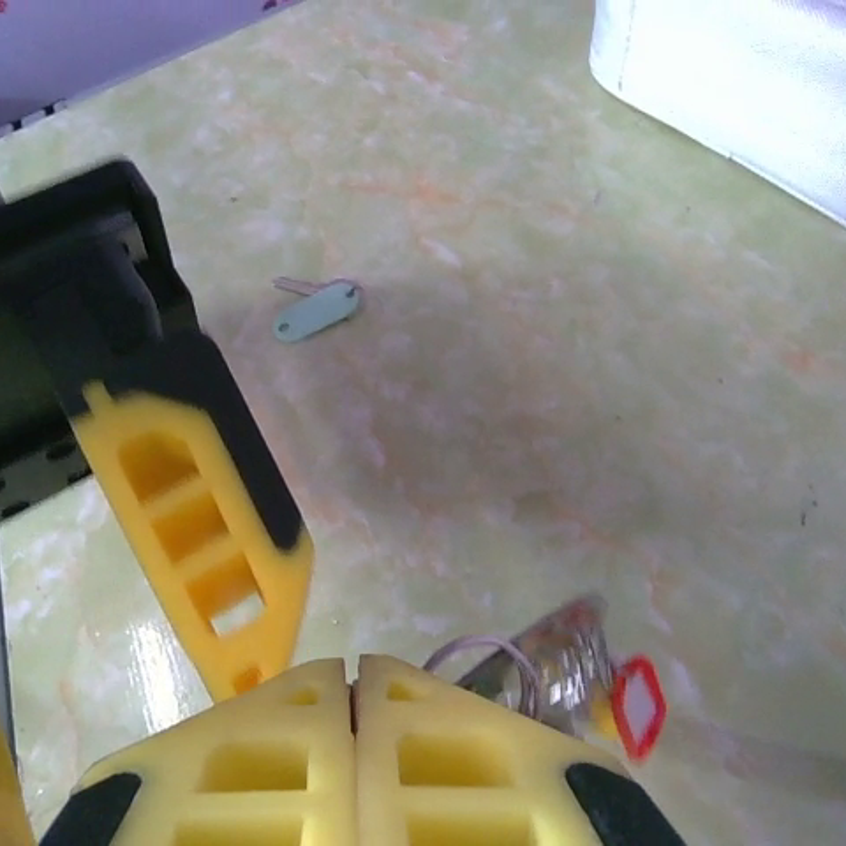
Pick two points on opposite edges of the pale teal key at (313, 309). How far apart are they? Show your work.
True size ~ 4.0 cm
Endpoints: (284, 309), (356, 309)
Size in the image = 356 - 284 = 72 px
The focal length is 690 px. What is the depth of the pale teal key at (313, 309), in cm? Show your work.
Depth = focal length * true size / size in the image = 690 * 4.0 / 72 = 38.3 cm
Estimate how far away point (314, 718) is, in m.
0.074
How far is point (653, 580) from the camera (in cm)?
26.5
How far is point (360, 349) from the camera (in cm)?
35.1
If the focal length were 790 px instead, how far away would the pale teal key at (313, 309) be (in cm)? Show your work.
Depth = focal length * true size / size in the image = 790 * 4.0 / 72 = 43.9 cm
